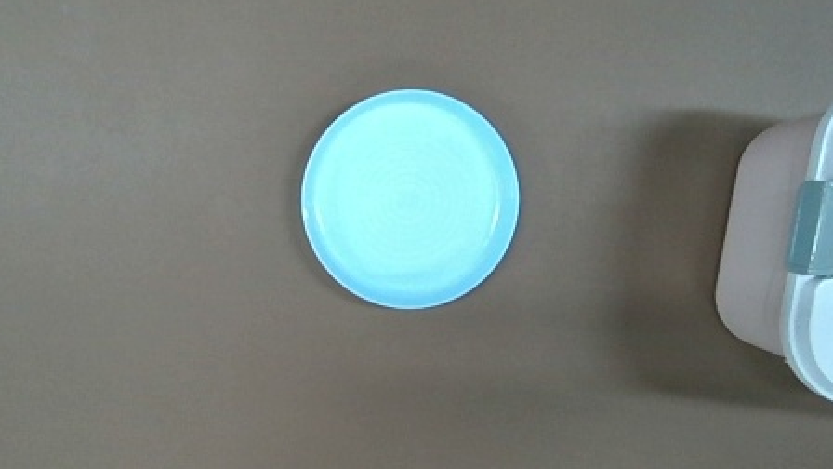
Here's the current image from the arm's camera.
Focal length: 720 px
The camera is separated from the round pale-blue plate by 0.63 meters.
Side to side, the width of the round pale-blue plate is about 0.19 meters.
